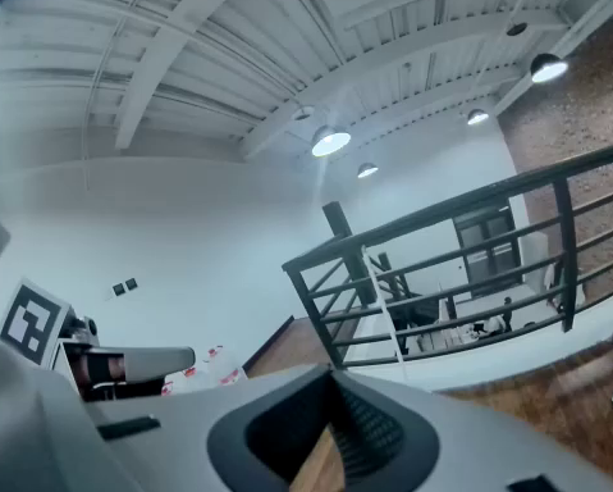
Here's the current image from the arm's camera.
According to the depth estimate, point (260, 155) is 3.65m from the camera.
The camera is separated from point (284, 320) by 2.99m.
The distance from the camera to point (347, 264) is 1.88m.
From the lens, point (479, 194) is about 0.61m away.
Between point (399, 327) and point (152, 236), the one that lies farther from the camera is point (399, 327).
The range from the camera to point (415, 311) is 4.68m.
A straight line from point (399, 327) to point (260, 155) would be 4.44m long.
